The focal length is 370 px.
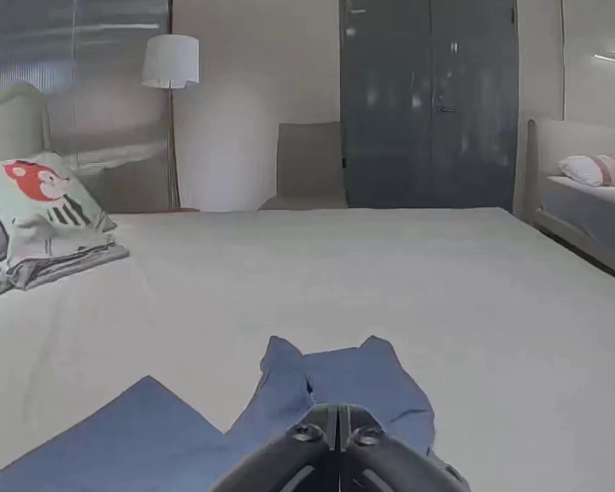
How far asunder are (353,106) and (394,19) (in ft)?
2.546

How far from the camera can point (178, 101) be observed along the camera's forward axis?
109.31 inches

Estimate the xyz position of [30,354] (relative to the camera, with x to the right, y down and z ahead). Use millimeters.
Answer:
(-447, 169, 472)

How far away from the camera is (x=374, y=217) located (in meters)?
1.205

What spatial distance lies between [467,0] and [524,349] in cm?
295.1

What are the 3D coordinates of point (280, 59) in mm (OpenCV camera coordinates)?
(-231, -1435, 2625)

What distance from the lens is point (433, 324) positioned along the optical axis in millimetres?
532

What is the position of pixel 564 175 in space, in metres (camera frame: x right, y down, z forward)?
(1.956, -0.553, 2.345)

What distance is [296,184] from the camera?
2.075m

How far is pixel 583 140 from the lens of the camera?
7.557 feet

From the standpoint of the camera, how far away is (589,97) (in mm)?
2355

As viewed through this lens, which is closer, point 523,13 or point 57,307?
point 57,307

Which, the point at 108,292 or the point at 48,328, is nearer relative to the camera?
the point at 48,328

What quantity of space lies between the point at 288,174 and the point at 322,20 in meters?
1.402

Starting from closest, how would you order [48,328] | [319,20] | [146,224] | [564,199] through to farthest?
1. [48,328]
2. [146,224]
3. [564,199]
4. [319,20]

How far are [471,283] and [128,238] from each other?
984 millimetres

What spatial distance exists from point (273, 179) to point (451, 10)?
1977mm

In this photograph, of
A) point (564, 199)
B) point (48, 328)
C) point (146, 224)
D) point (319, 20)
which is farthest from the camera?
point (319, 20)

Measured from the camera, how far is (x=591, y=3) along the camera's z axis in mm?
2082

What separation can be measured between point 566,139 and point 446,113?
100.3 cm

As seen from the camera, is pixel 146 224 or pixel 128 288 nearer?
pixel 128 288

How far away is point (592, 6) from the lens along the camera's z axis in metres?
2.090

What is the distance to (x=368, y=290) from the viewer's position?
664 millimetres
